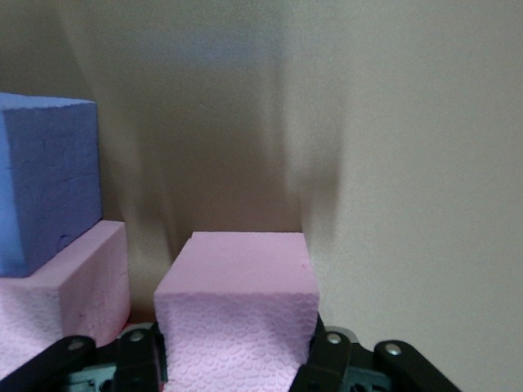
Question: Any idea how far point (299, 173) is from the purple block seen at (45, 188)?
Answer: 109 mm

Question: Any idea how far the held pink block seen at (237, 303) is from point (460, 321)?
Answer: 157 mm

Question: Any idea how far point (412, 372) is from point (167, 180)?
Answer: 131 mm

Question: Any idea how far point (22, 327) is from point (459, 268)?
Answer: 211 mm

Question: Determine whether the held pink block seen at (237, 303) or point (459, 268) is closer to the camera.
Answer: the held pink block seen at (237, 303)

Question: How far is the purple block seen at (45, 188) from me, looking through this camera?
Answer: 118 mm

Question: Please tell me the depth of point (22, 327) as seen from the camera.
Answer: 115 mm

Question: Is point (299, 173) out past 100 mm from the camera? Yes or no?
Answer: yes

